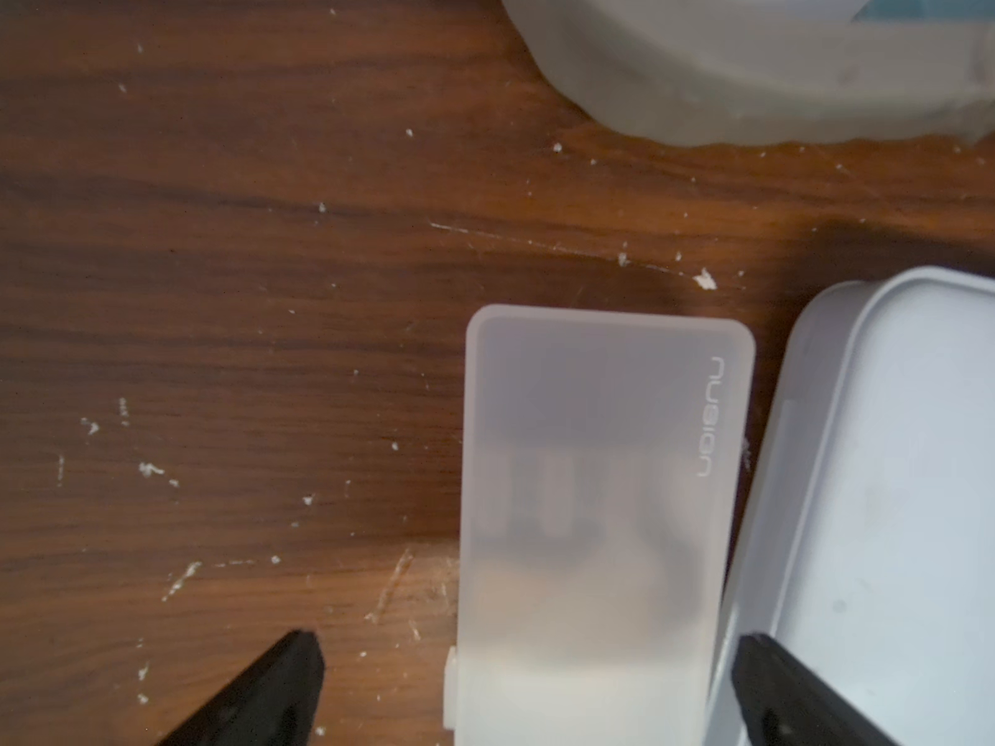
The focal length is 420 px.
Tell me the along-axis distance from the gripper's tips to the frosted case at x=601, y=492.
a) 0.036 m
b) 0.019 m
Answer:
b
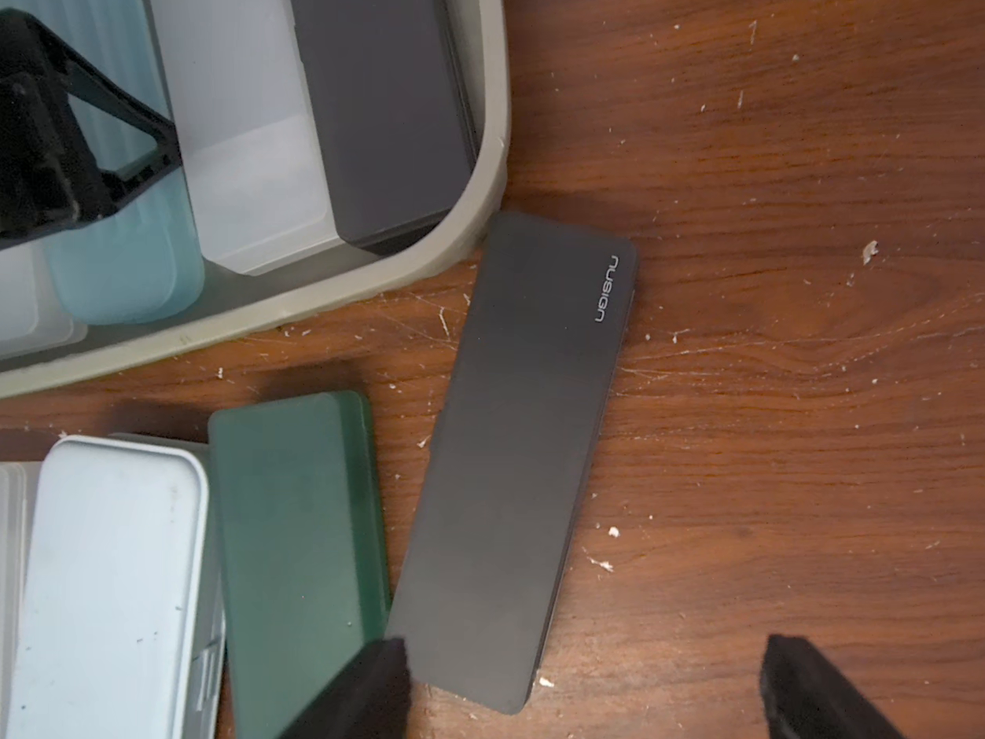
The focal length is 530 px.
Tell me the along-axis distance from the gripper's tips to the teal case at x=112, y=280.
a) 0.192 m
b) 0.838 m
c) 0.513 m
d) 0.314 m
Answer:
a
